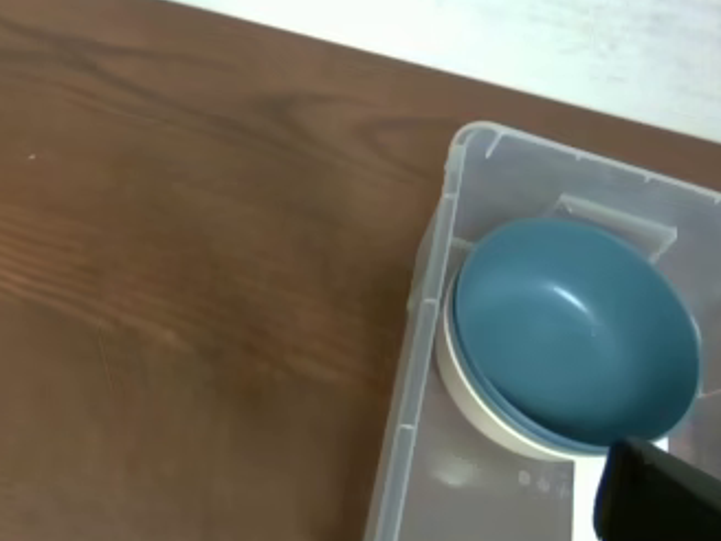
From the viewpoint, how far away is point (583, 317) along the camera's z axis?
0.56 meters

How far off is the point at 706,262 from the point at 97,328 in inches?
17.70

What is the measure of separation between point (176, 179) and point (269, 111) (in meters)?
0.12

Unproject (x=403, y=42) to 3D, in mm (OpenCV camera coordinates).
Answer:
(40, -223, 703)

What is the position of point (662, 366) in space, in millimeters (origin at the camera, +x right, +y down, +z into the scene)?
(202, 64, 531)

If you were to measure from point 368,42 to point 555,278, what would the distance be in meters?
0.31

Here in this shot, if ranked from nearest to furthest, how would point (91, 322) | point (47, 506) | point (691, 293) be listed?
point (47, 506), point (91, 322), point (691, 293)

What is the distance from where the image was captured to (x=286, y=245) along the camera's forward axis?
0.59 meters

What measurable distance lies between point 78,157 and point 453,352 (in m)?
0.35

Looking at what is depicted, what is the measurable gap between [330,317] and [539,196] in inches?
7.09

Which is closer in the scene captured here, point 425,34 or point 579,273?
point 579,273

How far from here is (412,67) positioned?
28.49 inches

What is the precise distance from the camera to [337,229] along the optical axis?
0.61 m

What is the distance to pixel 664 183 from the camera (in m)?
0.52

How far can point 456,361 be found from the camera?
49.7cm

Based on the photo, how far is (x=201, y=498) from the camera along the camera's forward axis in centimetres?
48.6

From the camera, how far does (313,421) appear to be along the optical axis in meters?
0.53

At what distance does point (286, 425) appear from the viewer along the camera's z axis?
526 mm

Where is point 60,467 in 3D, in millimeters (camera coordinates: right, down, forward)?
(-205, 135, 468)

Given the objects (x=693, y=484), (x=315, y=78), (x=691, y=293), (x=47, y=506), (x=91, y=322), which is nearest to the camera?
(x=693, y=484)

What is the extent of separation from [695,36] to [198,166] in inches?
17.52

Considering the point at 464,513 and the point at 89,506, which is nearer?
the point at 89,506

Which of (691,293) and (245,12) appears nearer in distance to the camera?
(691,293)
